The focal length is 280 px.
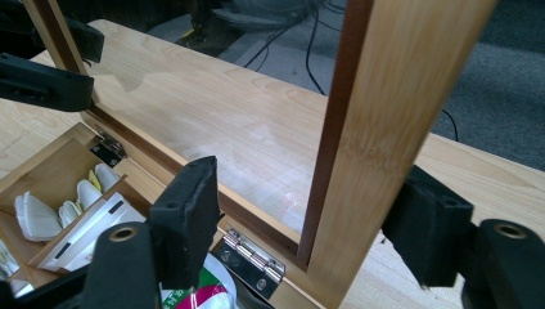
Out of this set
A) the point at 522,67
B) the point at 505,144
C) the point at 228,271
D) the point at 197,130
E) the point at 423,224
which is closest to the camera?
the point at 423,224

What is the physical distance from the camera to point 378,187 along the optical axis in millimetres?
63

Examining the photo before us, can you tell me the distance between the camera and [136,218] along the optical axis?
0.19 m

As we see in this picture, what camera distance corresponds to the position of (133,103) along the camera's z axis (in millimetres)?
341

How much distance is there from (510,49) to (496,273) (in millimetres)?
1612

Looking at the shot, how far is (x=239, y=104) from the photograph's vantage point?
314 millimetres

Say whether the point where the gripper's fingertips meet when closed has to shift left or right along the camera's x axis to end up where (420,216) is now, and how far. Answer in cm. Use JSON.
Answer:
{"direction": "right", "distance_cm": 3.0}

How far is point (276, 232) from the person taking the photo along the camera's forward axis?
12.9 centimetres

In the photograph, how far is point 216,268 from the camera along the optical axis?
145mm

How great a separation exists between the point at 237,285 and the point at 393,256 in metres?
0.12

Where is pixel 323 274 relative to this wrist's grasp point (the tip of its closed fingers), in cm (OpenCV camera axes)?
(1.2, 4.0, 0.1)

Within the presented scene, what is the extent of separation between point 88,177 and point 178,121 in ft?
0.36

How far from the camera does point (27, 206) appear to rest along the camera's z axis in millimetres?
192

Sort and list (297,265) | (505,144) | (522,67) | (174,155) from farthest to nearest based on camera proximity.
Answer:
(522,67)
(505,144)
(174,155)
(297,265)

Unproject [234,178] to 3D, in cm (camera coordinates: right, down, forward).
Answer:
(-3.4, 2.1, 25.8)

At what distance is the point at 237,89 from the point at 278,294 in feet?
0.82

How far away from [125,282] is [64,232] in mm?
150

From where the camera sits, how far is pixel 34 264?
0.513 feet

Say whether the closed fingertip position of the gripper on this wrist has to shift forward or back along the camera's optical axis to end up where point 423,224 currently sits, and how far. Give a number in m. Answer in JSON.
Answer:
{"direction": "back", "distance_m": 0.042}

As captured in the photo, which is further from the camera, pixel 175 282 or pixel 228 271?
pixel 228 271

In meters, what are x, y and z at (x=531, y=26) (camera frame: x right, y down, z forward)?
(1.196, -0.593, 1.280)

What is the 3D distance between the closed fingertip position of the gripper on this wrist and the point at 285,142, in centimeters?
16.4

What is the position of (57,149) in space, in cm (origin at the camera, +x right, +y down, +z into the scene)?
(-16.0, -0.4, 20.6)

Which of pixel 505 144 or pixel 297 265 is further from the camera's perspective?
pixel 505 144

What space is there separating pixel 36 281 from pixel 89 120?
11.2cm

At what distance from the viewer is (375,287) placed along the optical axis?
0.19 m

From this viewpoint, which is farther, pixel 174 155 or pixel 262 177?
pixel 262 177
